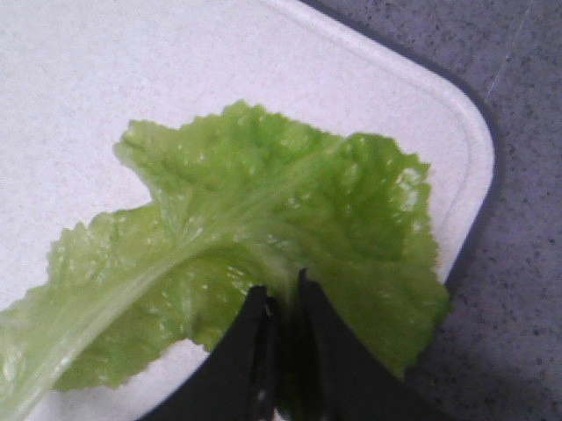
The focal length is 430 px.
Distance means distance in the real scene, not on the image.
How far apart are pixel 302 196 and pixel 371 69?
7.6cm

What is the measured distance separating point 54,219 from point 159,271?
0.056m

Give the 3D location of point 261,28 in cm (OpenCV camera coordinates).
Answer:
(-0.7, -7.5, 18.8)

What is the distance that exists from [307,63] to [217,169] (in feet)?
0.229

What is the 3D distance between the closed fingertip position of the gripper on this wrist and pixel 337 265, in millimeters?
30

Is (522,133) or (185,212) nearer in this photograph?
(185,212)

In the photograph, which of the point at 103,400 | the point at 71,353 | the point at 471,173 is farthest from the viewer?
the point at 471,173

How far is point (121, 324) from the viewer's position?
13.4 centimetres

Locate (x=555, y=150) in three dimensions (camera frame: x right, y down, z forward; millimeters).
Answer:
(122, -22, 192)

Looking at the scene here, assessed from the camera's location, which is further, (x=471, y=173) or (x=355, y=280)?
(x=471, y=173)

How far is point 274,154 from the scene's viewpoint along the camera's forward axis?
15.3 centimetres

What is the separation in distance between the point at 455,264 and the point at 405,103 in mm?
69

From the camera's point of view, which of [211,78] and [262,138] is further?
[211,78]

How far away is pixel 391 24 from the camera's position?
0.203 meters

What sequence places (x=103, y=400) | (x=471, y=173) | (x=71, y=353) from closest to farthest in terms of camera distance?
(x=71, y=353)
(x=103, y=400)
(x=471, y=173)

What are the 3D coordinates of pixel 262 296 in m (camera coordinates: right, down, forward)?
(-0.004, 0.023, 0.105)

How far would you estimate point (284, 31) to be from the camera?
0.189 meters

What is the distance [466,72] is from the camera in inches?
7.83

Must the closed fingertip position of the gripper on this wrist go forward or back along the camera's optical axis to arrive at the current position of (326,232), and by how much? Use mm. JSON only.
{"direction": "forward", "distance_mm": 26}

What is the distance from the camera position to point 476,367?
0.162 metres

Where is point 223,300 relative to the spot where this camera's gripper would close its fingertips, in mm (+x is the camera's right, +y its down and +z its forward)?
(-20, -1, 16)

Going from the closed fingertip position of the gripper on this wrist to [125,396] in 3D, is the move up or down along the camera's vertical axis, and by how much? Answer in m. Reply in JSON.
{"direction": "down", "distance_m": 0.033}

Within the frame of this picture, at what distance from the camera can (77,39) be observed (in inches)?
7.04

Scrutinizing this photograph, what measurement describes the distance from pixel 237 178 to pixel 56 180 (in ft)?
0.231

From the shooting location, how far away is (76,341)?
12.3 cm

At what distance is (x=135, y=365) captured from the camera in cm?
13.9

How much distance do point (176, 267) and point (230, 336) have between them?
0.167 ft
